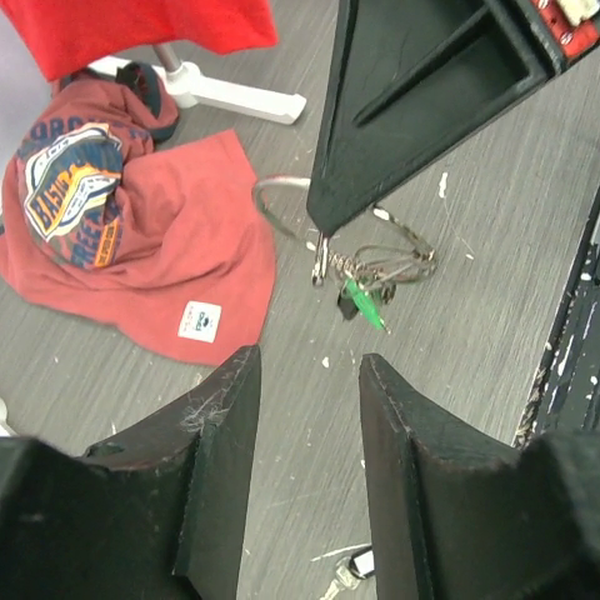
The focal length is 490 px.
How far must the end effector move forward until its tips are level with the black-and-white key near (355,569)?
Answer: 8 mm
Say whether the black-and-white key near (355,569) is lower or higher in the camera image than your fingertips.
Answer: lower
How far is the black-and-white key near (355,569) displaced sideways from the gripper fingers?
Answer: 37 mm to the right
